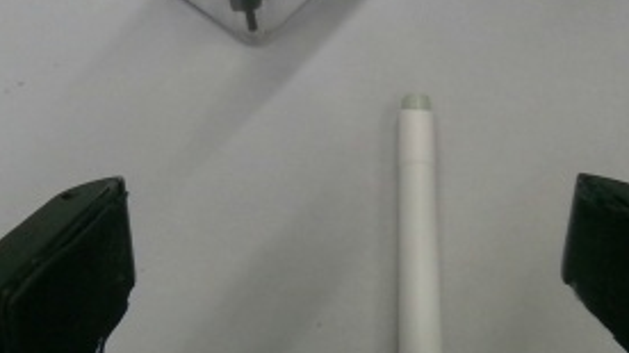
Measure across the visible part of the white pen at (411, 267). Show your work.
Physical span ≈ 1.2 cm
Opposite edges: (397, 267), (438, 267)
Span in the image = 438 - 397 = 41 px
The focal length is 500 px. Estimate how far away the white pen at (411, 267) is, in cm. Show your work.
Distance from the camera = focal length * physical span / span in the image = 500 * 1.2 / 41 = 14.6 cm
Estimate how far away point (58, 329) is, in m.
0.069
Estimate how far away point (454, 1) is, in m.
0.210
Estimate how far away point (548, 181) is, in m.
0.175
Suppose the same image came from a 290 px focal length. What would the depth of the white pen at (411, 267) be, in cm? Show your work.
Distance from the camera = focal length * physical span / span in the image = 290 * 1.2 / 41 = 8.5 cm
